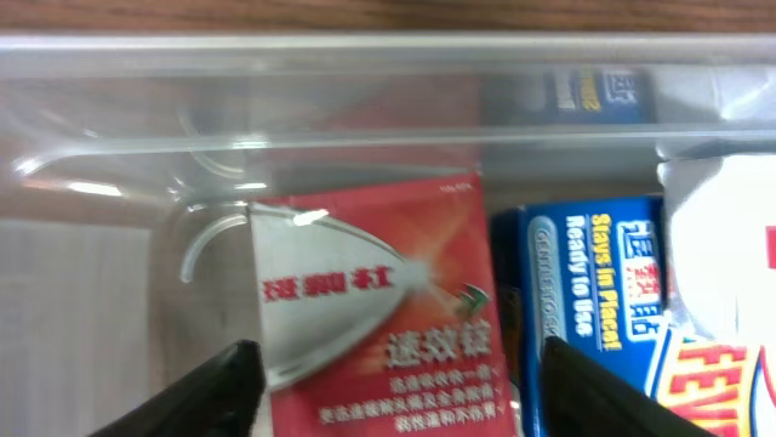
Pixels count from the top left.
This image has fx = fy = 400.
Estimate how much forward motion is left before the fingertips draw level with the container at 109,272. 4.4 cm
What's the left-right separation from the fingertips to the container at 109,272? 9.8 cm left
